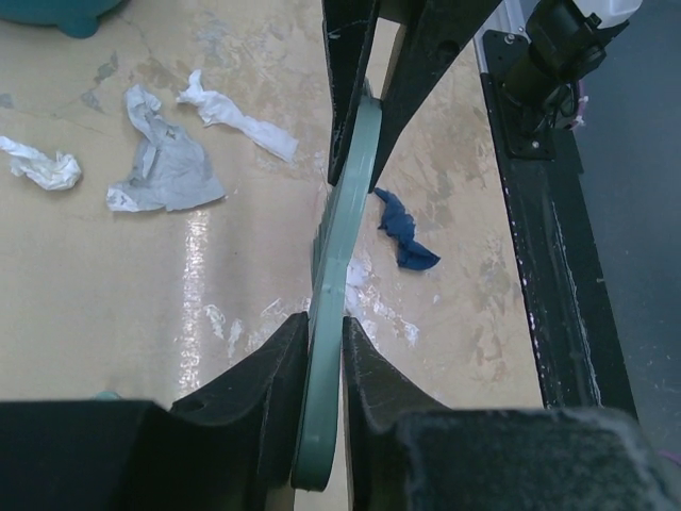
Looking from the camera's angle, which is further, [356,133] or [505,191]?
[505,191]

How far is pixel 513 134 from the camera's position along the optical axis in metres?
0.525

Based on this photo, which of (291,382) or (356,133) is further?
(356,133)

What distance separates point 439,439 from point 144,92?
1.472 ft

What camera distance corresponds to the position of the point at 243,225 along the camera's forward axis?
1.315ft

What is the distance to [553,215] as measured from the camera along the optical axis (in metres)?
0.505

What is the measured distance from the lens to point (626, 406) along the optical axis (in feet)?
1.462

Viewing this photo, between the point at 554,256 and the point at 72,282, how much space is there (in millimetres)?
496

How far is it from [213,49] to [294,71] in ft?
0.298

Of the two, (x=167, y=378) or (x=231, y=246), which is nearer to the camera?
(x=167, y=378)

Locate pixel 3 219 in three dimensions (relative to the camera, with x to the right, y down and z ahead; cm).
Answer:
(-29.0, -3.3, 34.6)

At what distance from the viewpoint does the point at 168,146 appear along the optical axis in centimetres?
39.4

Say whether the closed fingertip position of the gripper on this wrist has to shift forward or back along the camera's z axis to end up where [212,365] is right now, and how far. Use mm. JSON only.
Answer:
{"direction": "forward", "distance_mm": 206}

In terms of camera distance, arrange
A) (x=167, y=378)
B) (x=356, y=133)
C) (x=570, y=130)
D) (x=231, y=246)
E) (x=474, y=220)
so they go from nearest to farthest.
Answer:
(x=356, y=133)
(x=167, y=378)
(x=231, y=246)
(x=474, y=220)
(x=570, y=130)

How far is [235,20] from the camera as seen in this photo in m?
0.474

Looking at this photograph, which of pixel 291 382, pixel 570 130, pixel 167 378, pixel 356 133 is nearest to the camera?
pixel 291 382

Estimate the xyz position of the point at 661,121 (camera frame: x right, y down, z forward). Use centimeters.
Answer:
(47.1, -20.5, 61.5)

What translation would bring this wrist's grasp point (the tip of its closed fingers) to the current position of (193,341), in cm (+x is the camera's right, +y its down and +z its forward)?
(-12.5, 4.7, 20.9)

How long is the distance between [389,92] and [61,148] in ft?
1.171

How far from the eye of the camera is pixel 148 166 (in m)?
0.373

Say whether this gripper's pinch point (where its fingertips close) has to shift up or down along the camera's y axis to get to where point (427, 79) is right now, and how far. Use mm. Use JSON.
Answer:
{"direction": "up", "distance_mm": 90}

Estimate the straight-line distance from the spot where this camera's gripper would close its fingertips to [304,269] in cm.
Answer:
25.9

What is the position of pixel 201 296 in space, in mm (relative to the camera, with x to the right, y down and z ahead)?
(-130, 34, 370)

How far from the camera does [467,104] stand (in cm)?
53.3

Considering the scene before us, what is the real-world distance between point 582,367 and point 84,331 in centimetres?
48.9

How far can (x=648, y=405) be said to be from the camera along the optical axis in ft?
1.491

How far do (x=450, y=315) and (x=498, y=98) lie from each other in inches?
11.91
